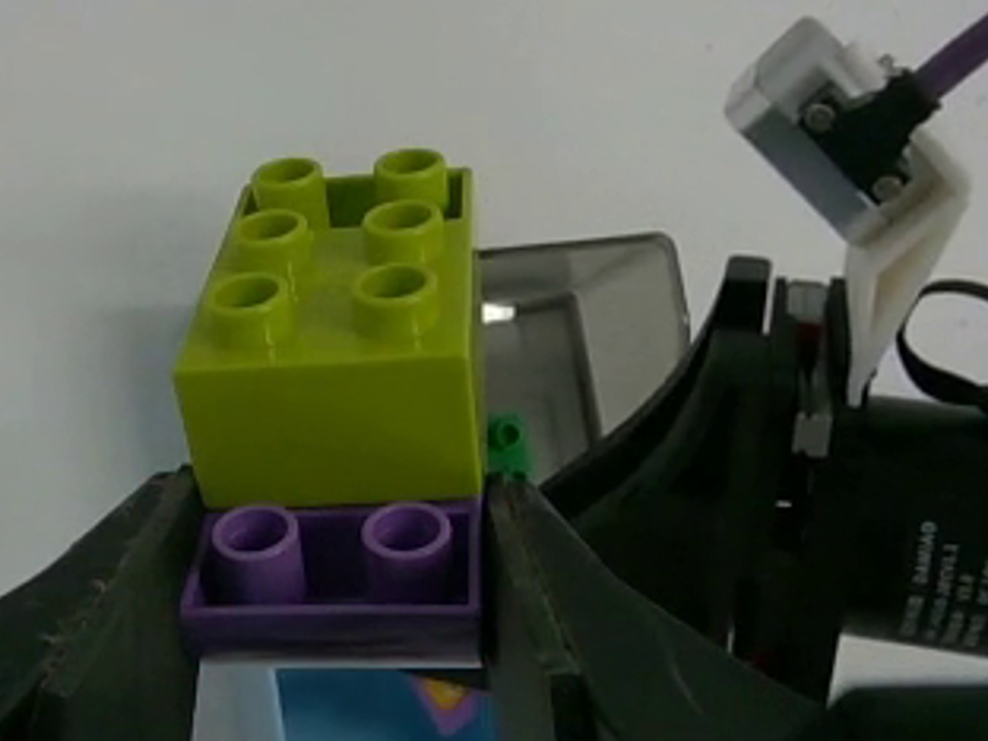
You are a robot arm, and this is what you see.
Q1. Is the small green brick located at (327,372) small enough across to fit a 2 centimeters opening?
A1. no

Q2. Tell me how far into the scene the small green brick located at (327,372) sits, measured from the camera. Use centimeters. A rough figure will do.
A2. The depth is 13 centimeters.

